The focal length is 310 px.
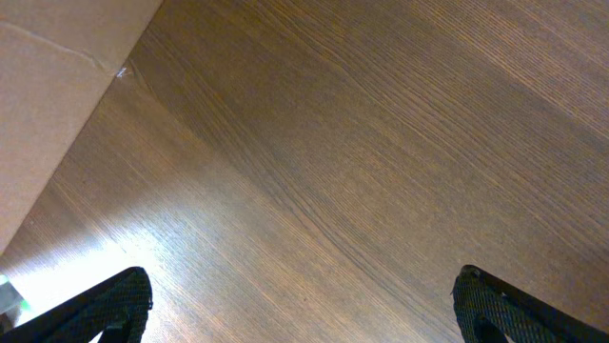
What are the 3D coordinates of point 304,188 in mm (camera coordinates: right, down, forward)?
(-2, 19, 378)

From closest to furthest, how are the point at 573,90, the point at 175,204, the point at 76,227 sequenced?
1. the point at 573,90
2. the point at 175,204
3. the point at 76,227

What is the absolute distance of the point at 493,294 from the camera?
7.7 cm

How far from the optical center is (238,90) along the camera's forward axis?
0.396m

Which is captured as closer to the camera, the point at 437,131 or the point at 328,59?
the point at 437,131

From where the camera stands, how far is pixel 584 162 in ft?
1.028

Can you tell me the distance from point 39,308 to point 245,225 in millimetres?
371

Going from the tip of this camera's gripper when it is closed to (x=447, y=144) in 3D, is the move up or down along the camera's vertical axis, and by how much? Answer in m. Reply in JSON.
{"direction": "up", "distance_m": 0.065}

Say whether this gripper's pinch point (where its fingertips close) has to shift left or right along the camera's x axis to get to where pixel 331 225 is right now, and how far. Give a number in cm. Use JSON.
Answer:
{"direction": "right", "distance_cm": 3.1}

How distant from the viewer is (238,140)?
39.6 cm

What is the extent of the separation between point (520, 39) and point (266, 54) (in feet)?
0.932

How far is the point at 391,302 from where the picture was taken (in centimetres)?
35.6

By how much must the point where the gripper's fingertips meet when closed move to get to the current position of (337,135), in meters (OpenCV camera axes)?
(0.037, -0.078, 0.273)

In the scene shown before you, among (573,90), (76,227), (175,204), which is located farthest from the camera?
(76,227)

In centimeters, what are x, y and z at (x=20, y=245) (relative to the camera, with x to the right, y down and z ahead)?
(-44.9, 11.4, 48.0)

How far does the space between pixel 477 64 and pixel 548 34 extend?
0.240ft

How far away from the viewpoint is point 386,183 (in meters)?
0.356

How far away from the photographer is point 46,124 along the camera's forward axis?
1.329 ft

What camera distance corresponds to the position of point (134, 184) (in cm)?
43.1

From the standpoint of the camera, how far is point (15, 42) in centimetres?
32.4

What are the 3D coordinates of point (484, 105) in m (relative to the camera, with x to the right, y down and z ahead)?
(0.193, -0.073, 0.333)

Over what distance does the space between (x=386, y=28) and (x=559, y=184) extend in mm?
250

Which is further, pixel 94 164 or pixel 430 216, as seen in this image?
pixel 94 164

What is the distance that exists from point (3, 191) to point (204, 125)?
0.298 m

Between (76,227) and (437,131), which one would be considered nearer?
(437,131)

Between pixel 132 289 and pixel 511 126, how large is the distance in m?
0.370

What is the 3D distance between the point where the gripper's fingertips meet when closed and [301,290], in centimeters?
30.6
